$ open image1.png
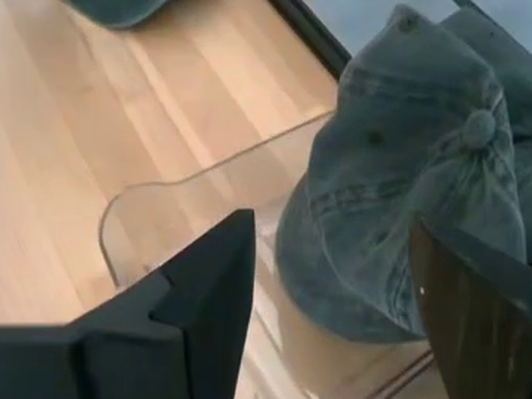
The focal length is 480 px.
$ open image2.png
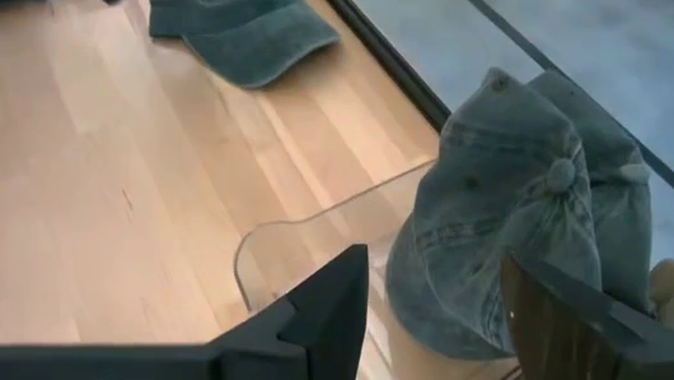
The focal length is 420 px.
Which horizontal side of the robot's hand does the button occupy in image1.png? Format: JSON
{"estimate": "right"}
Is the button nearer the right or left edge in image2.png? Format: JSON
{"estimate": "right"}
